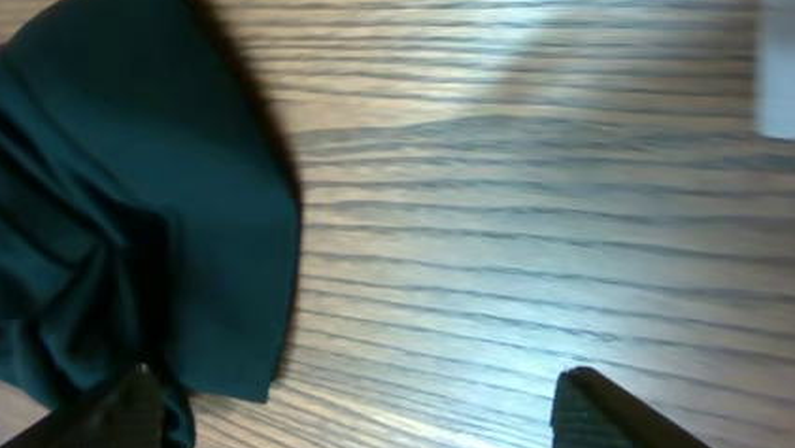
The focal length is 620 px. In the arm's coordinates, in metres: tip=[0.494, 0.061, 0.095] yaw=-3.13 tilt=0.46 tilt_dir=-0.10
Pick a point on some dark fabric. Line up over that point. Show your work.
Dark fabric: pixel (34, 229)
Where the gripper would land: (507, 178)
Error right in the image: about -0.156 m
Error up in the image: about -0.033 m
Image right, in the arm's axes = (cos(yaw), sin(yaw)) = (cos(-3.13), sin(-3.13)) = (-1.000, -0.012)
Image up, in the arm's axes = (-sin(yaw), cos(yaw)) = (0.012, -1.000)
Move = error right * image right + error up * image up = -0.156 * (-1.000, -0.012) + (-0.033) * (0.012, -1.000) = (0.156, 0.035) m
Goal = tip + move = (0.494, 0.061) + (0.156, 0.035) = (0.650, 0.096) m
Distance to move = sqrt(0.156^2 + 0.035^2) = 0.160 m
Lined up already (within 0.02 m)? 0.160 >= 0.02, so no
